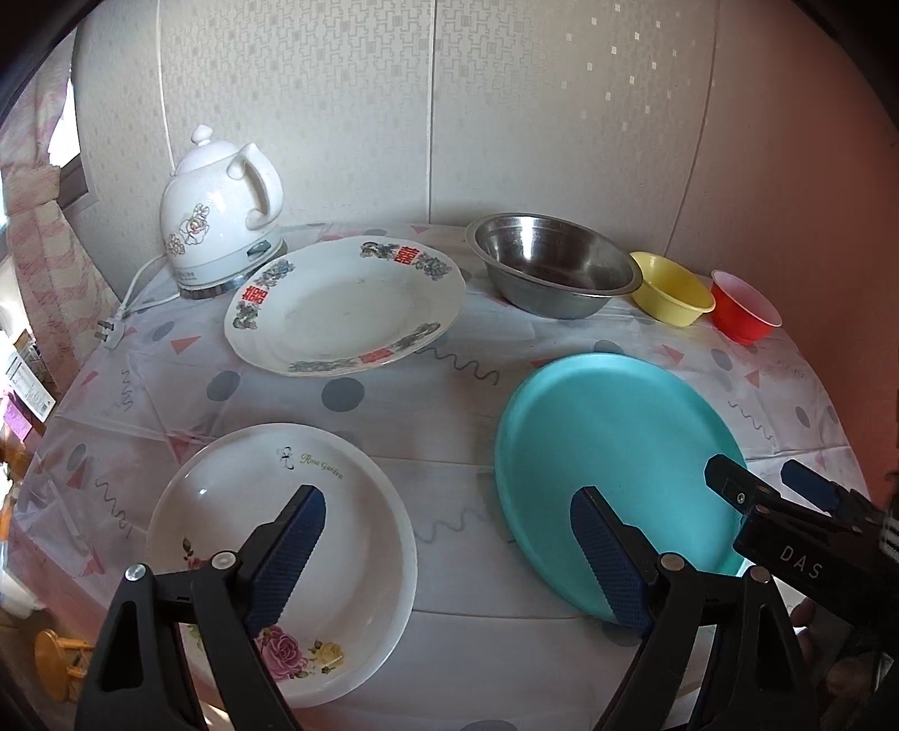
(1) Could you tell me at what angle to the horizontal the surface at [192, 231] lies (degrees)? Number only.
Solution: 83
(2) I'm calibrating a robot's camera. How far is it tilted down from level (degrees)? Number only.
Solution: 45
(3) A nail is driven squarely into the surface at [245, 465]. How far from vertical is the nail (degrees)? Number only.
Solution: 52
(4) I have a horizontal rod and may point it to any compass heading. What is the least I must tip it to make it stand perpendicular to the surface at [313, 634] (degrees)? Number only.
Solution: 84
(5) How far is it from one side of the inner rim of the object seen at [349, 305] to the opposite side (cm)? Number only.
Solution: 18
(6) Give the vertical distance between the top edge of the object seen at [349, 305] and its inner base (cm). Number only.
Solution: 3
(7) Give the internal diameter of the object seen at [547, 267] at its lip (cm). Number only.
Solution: 15
